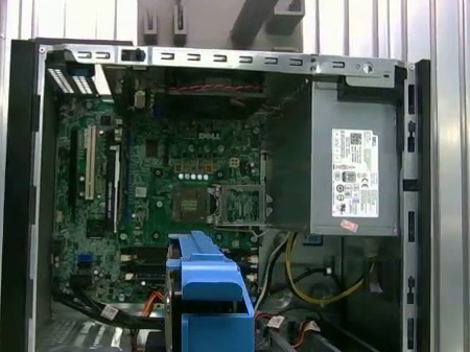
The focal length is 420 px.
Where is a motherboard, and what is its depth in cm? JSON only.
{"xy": [142, 177], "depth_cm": 49.6}
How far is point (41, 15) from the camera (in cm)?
51.7
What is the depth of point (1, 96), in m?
0.51
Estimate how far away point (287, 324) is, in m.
0.48
